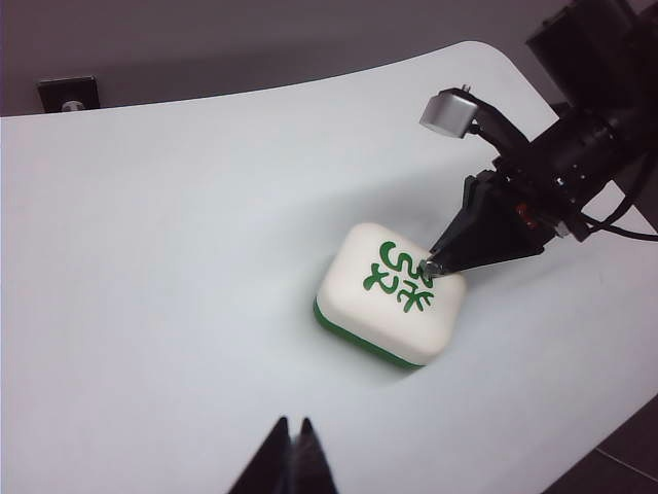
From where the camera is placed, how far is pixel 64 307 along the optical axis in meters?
0.32

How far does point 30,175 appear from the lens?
360 mm

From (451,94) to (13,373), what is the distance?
1.073 ft

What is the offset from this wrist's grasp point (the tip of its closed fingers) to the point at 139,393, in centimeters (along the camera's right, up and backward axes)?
(-12.0, -5.7, -21.0)

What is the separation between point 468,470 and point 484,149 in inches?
13.43

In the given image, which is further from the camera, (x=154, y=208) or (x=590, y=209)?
(x=590, y=209)

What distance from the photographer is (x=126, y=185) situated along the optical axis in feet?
1.24

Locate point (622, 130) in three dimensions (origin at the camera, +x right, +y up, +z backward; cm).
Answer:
(17.7, 7.3, -29.1)

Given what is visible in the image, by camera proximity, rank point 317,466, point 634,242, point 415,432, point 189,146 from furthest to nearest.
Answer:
point 634,242
point 189,146
point 415,432
point 317,466

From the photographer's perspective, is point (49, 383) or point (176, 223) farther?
point (176, 223)

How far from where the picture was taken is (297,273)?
0.38m

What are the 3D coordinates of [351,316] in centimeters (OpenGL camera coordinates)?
(0.9, -4.8, -32.6)

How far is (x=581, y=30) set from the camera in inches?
10.41

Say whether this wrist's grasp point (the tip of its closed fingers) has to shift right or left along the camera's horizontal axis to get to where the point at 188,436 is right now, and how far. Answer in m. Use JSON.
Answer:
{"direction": "left", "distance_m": 0.086}

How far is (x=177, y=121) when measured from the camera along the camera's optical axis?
0.42m

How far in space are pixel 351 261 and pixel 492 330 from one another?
15.9cm

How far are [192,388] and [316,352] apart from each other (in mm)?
91

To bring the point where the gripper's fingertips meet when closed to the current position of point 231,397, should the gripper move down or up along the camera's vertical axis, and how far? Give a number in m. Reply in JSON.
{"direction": "down", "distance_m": 0.064}

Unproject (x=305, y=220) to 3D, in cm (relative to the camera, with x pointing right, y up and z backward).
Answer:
(-2.8, 2.4, -41.2)

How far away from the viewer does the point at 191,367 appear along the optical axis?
0.32m

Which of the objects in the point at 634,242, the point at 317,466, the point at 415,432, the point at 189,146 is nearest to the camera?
the point at 317,466

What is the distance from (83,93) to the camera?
764 mm

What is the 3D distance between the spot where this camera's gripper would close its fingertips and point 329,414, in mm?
251

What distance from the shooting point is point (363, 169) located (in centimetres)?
46.3

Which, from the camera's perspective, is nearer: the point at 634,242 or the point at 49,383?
the point at 49,383

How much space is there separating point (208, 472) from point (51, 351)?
128 mm

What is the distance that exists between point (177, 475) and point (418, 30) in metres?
0.97
